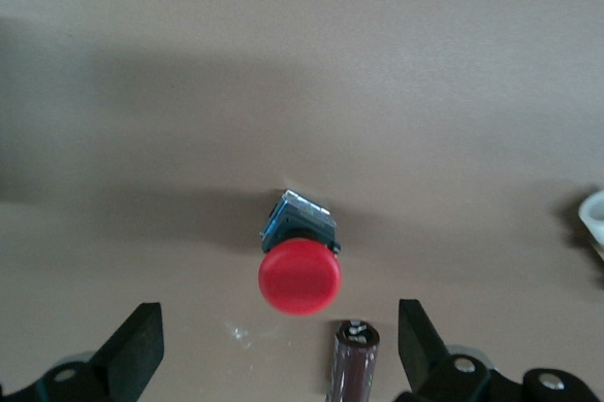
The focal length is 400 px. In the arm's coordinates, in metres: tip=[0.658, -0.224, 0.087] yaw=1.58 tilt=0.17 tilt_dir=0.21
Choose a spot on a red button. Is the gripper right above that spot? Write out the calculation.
Red button: pixel (299, 275)
Going straight down, the gripper lands at: (283, 278)
Offset right in the image ≈ 0.008 m
Offset up in the image ≈ 0.001 m
Image right, in the arm's axes = (cos(yaw), sin(yaw)) = (cos(1.58), sin(1.58)) = (-0.009, 1.000)
Image up, in the arm's axes = (-sin(yaw), cos(yaw)) = (-1.000, -0.009)
Move = offset right · image right + offset up · image up = 0.008 · (-0.009, 1.000) + 0.001 · (-1.000, -0.009) = (-0.001, 0.008) m
New position = tip + move = (0.658, -0.224) + (-0.001, 0.008) = (0.657, -0.216) m
Length of the move = √((-0.001)² + 0.008²) = 0.008 m
Lined up (within 0.02 m)? 0.008 < 0.02, so yes
